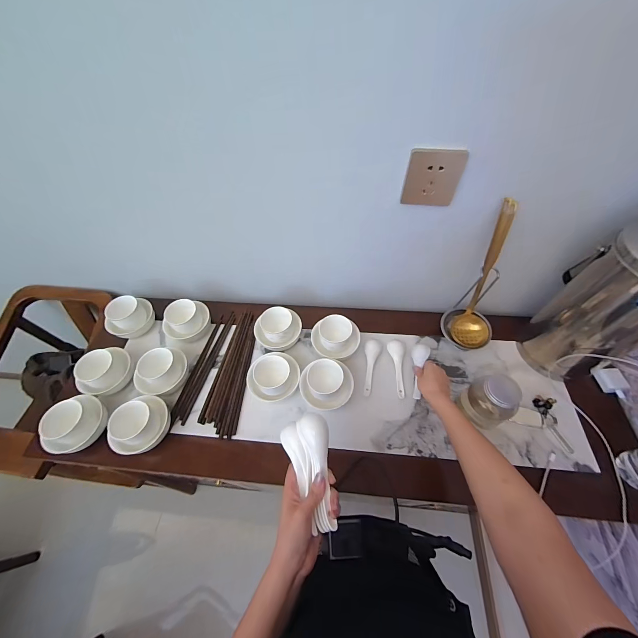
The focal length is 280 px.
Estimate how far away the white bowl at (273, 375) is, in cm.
60.2
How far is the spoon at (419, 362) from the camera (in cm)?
61.8
